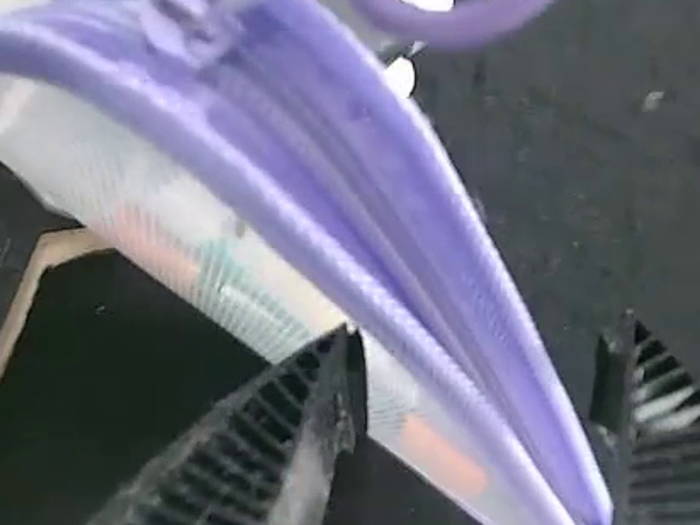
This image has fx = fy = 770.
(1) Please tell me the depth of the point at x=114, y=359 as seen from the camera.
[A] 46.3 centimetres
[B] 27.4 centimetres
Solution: [B]
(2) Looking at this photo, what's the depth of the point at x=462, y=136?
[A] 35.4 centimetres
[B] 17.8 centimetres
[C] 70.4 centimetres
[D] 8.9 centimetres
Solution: [A]
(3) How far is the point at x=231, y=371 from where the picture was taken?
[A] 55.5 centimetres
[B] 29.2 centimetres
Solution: [B]
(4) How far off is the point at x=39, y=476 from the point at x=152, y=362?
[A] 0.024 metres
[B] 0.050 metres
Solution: [B]
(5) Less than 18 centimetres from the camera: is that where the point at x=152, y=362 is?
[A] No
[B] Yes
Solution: [A]
